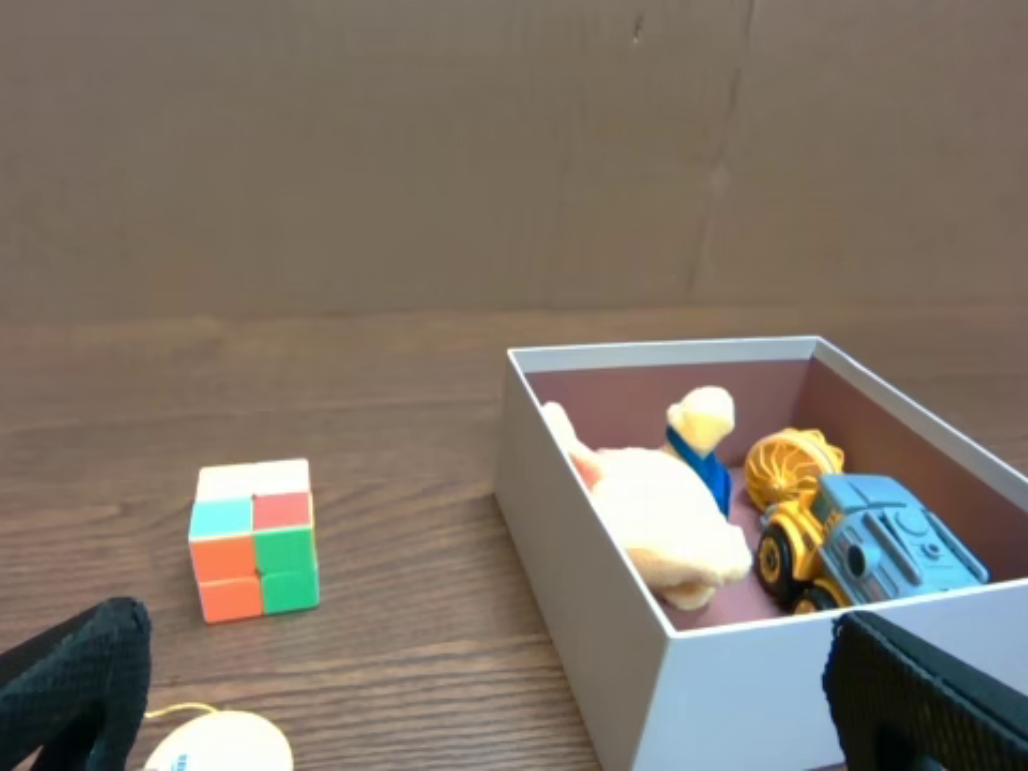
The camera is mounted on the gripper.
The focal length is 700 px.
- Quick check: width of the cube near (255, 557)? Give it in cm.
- 4.9 centimetres
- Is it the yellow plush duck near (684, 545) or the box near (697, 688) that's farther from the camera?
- the yellow plush duck
